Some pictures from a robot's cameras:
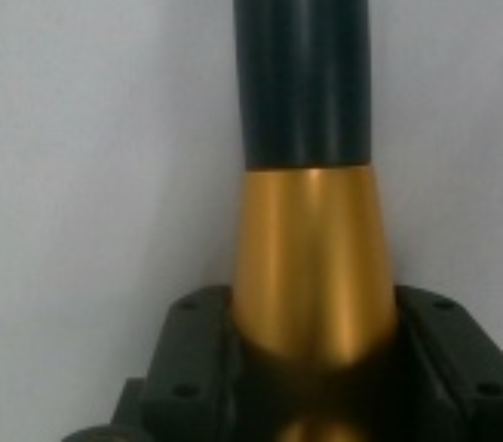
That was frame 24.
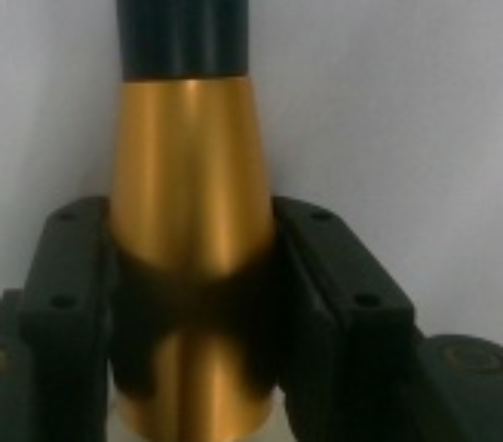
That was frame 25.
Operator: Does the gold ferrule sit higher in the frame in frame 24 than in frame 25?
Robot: No.
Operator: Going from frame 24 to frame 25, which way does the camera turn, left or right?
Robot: Right.
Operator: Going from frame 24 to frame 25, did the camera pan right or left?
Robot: Right.
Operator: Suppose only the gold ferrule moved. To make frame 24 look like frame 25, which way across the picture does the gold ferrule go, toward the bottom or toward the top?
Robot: Toward the top.
